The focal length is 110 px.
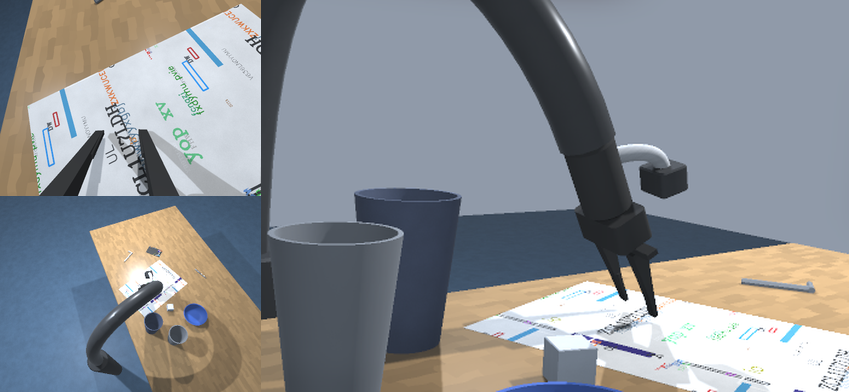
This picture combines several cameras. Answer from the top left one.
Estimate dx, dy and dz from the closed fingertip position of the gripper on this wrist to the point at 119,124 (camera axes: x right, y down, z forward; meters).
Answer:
(-0.003, -0.004, 0.010)

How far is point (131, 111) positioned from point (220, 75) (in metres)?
0.101

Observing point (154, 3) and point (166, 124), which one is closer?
point (166, 124)

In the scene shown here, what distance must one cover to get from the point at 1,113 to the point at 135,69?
1476 mm

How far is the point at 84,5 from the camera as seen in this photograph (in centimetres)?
18.0

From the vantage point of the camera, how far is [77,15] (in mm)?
175

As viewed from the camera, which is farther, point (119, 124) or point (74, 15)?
point (74, 15)

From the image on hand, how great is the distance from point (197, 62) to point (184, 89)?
3.7 cm

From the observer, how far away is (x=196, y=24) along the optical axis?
14.0 centimetres

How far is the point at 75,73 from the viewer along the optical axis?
0.466 ft

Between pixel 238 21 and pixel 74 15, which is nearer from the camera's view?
pixel 238 21

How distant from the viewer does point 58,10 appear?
184 mm

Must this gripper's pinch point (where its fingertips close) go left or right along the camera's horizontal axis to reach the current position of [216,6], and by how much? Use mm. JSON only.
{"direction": "right", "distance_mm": 121}

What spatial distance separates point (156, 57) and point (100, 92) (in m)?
0.079

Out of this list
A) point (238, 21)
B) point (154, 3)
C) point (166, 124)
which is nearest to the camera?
point (166, 124)

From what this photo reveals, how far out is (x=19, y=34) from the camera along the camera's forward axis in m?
1.305

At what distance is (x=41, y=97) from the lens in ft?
0.453

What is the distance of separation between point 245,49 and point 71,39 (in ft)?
0.714

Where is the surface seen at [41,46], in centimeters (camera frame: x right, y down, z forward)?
(-13.3, -7.7, 16.5)

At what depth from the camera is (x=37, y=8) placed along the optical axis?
0.638 ft

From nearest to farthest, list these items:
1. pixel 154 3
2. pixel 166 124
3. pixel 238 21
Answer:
pixel 166 124 < pixel 238 21 < pixel 154 3

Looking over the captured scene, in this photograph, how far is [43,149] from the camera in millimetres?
118

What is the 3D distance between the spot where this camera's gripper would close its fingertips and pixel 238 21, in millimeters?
189

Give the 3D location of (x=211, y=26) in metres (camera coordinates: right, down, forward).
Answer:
(0.100, -0.087, 0.136)

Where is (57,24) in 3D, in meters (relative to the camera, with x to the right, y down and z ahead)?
(-0.114, -0.116, 0.175)

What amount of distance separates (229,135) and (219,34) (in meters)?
0.115
